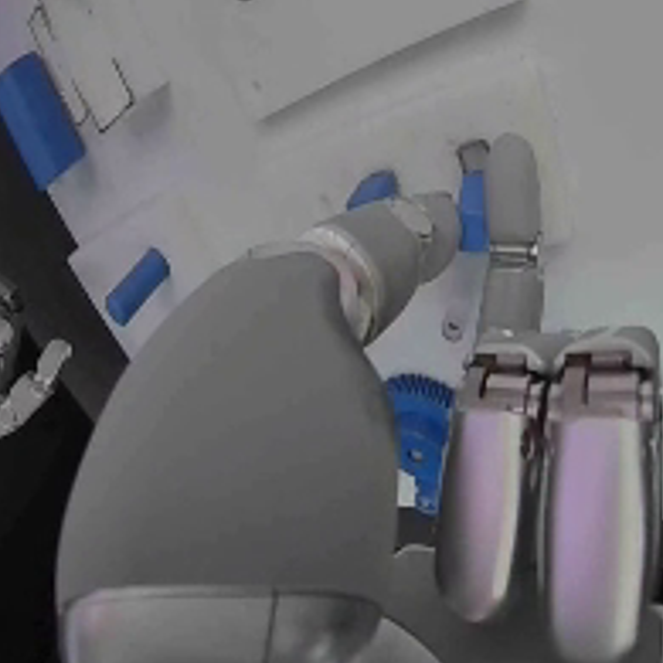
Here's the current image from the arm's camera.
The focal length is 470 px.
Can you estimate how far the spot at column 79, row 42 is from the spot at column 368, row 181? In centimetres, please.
16.1 cm
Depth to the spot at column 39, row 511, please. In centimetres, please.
108.0 cm
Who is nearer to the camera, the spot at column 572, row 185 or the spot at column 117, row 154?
The spot at column 572, row 185
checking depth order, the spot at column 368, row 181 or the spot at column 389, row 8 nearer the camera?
The spot at column 389, row 8
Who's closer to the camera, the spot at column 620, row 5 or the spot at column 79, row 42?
The spot at column 620, row 5
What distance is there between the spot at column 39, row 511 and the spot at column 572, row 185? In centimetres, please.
135.1 cm
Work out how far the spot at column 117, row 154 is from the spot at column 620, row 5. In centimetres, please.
25.1 cm
